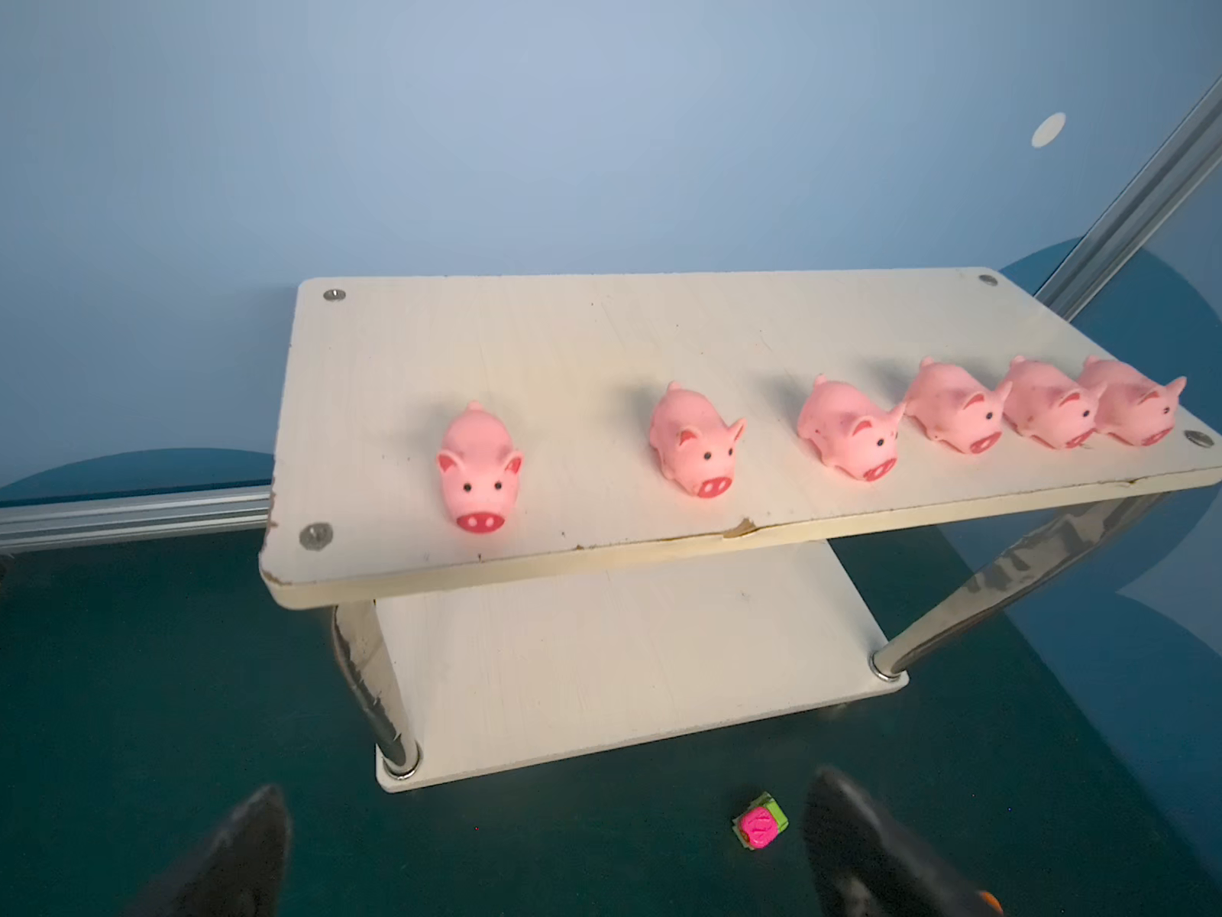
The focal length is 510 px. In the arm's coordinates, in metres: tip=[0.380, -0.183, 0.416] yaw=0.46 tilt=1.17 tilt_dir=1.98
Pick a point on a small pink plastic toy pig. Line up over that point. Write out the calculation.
Small pink plastic toy pig: at (478, 460)
Spot straight below the gripper: below the image
Offset right in the image ≈ -0.018 m
Offset up in the image ≈ 0.108 m
Image right, in the arm's axes = (cos(yaw), sin(yaw)) = (cos(0.46), sin(0.46)) = (0.896, 0.444)
Image up, in the arm's axes = (-sin(yaw), cos(yaw)) = (-0.444, 0.896)
Move = offset right × image right + offset up × image up = -0.018 × (0.896, 0.444) + 0.108 × (-0.444, 0.896) = (-0.064, 0.089) m
Target = tip + move = (0.380, -0.183) + (-0.064, 0.089) = (0.316, -0.094) m
Distance to move = √((-0.064)² + 0.089²) = 0.110 m
Lined up to begin with (within 0.02 m)? 0.110 ≥ 0.02, so no
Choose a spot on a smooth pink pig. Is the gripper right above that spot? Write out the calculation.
Smooth pink pig: at (957, 409)
Spot straight below the gripper: below the image
Offset right in the image ≈ 0.207 m
Offset up in the image ≈ 0.168 m
Image right, in the arm's axes = (cos(yaw), sin(yaw)) = (cos(0.46), sin(0.46)) = (0.896, 0.444)
Image up, in the arm's axes = (-sin(yaw), cos(yaw)) = (-0.444, 0.896)
Move = offset right × image right + offset up × image up = 0.207 × (0.896, 0.444) + 0.168 × (-0.444, 0.896) = (0.111, 0.242) m
Target = tip + move = (0.380, -0.183) + (0.111, 0.242) = (0.491, 0.059) m
Distance to move = √(0.111² + 0.242²) = 0.266 m
Lined up (within 0.02 m)? 0.266 ≥ 0.02, so no
